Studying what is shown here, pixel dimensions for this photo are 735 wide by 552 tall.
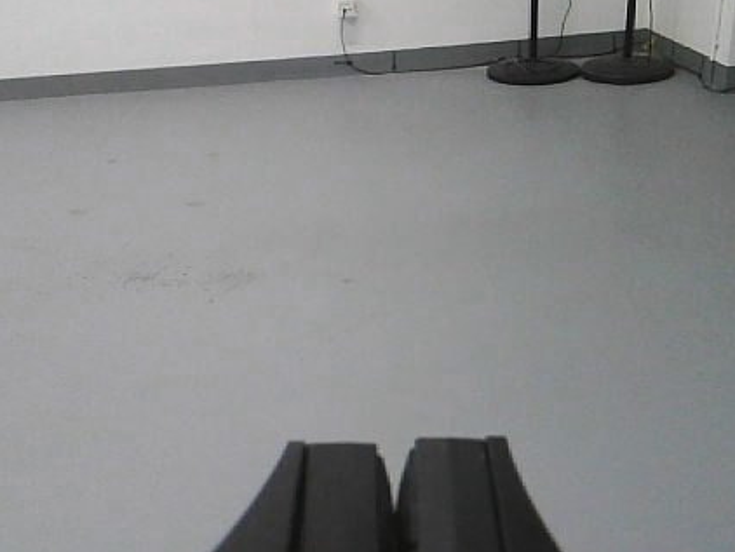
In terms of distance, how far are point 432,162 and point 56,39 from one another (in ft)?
6.279

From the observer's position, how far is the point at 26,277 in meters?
2.194

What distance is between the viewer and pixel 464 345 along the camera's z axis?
69.48 inches

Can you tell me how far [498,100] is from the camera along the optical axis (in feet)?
10.939

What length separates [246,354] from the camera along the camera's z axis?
70.67 inches

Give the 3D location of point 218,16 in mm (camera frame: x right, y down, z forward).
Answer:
(-638, -1109, 3720)

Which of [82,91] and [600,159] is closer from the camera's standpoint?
[600,159]

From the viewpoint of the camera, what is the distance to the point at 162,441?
1552 mm

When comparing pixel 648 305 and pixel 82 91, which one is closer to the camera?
pixel 648 305

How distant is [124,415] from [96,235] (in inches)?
35.99

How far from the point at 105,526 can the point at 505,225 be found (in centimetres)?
131.9

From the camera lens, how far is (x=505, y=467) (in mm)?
142

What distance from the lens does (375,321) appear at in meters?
1.880

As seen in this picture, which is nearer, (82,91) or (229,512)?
(229,512)

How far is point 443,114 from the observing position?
10.622 feet

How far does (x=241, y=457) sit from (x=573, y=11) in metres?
2.908

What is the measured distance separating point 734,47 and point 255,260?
2.089 meters

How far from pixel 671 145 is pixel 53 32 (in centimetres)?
256.7

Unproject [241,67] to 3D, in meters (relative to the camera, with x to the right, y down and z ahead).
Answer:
(-0.556, -0.916, 3.804)

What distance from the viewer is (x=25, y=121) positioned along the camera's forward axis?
347.2cm

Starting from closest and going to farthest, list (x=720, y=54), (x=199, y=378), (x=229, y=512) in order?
(x=229, y=512) < (x=199, y=378) < (x=720, y=54)

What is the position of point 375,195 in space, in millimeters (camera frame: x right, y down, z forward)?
(21, -235, 2532)

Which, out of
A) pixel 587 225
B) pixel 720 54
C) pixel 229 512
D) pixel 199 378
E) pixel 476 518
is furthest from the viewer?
pixel 720 54
